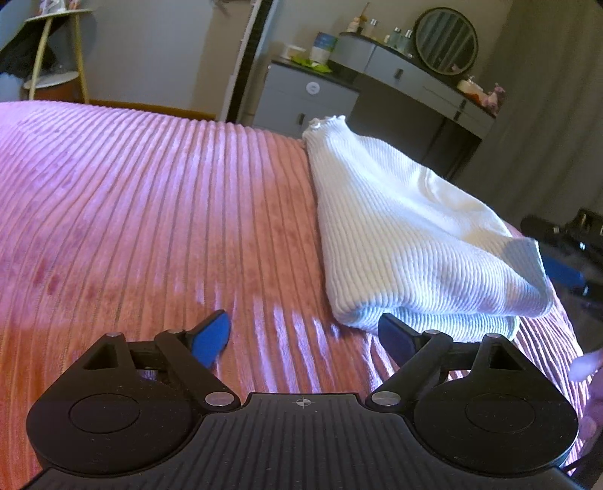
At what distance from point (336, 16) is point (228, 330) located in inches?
60.93

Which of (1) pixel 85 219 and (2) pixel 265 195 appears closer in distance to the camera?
(1) pixel 85 219

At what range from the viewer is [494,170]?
1135 millimetres

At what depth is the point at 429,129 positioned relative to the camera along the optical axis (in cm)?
156.1

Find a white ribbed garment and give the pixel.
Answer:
(415, 234)

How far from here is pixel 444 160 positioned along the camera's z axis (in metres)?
1.515

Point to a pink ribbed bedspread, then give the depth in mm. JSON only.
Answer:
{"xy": [151, 211], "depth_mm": 175}

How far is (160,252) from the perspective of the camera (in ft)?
0.512

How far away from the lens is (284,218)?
22.4cm

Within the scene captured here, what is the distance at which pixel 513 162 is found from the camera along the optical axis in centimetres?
102.2

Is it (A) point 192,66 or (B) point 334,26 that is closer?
(B) point 334,26

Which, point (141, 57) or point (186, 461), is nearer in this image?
point (186, 461)

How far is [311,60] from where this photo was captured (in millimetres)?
1098

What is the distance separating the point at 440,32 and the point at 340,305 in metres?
1.704

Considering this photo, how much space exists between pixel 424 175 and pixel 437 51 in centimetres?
144.8

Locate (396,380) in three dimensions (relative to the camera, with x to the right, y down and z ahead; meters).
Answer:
(0.027, 0.037, 0.070)

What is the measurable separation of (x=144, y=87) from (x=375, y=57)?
1.286 metres

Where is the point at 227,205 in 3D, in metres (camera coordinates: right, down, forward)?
(-0.056, -0.033, 0.208)

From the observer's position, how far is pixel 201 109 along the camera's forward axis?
1445 millimetres
